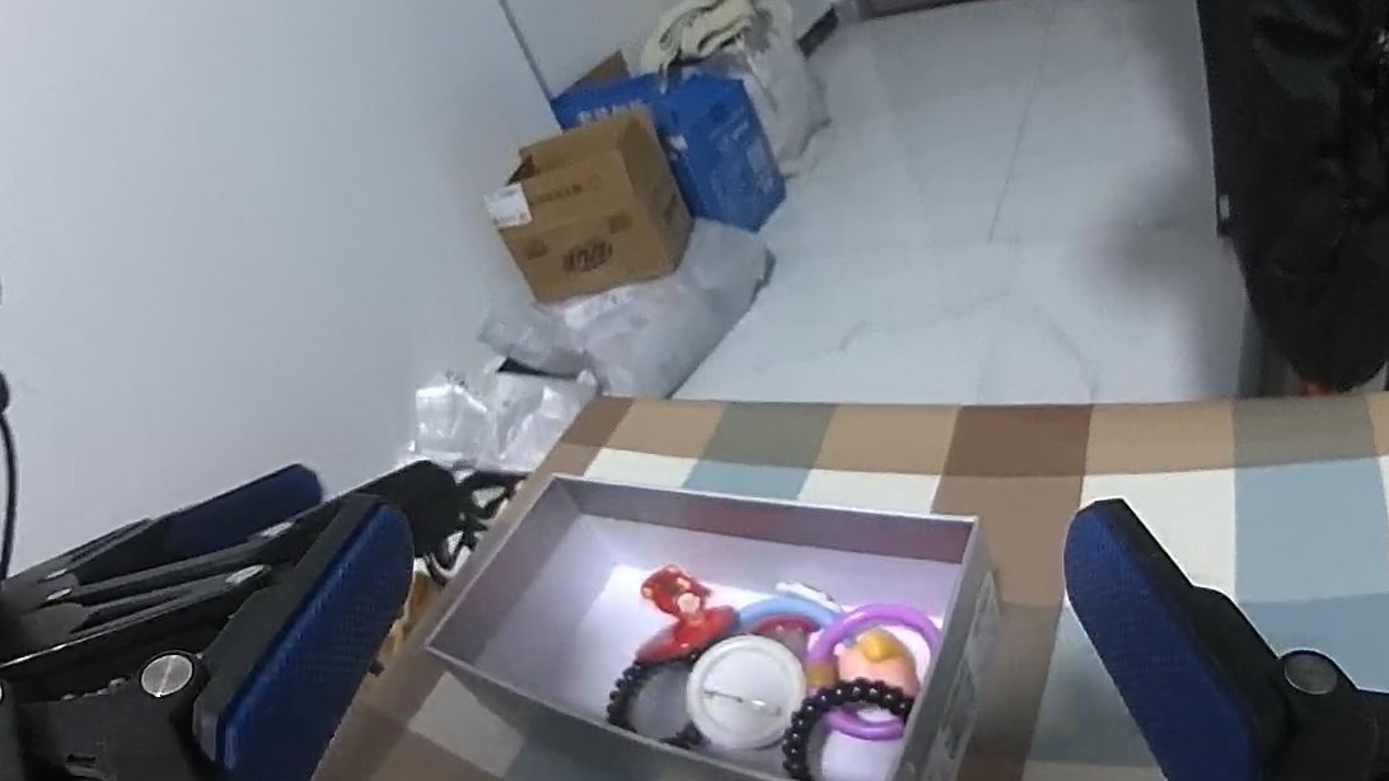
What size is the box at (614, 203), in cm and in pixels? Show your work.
Actual span ≈ 29.2 cm
Endpoints: (506, 246), (674, 180)
Span in pixels = sqrt((674 - 506)^2 + (246 - 180)^2) = 180 px
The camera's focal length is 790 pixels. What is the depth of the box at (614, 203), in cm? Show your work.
Distance = focal length * actual span / span in pixels = 790 * 29.2 / 180 = 128.2 cm
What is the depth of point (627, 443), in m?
0.423
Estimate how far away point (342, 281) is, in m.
1.054
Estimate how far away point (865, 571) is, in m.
0.263
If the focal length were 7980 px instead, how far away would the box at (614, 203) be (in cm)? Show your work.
Distance = focal length * actual span / span in pixels = 7980 * 29.2 / 180 = 1294.5 cm
